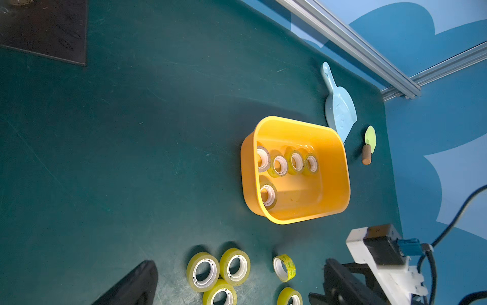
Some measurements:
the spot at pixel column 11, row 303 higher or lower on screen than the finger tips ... Lower
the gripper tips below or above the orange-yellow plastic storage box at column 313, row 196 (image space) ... Below
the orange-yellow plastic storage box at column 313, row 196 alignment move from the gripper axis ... Right 16.5 centimeters, down 15.3 centimeters
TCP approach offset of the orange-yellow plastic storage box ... 25.0 centimeters
